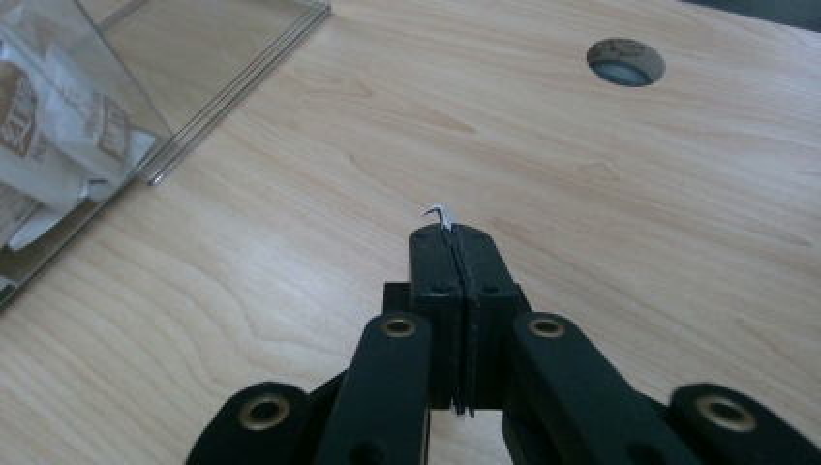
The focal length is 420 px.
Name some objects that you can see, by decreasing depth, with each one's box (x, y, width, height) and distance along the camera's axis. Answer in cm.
1. clear acrylic box: [0, 0, 329, 306], 22.4 cm
2. white paper packet: [2, 0, 132, 184], 21.0 cm
3. white paper packet: [0, 25, 87, 186], 19.0 cm

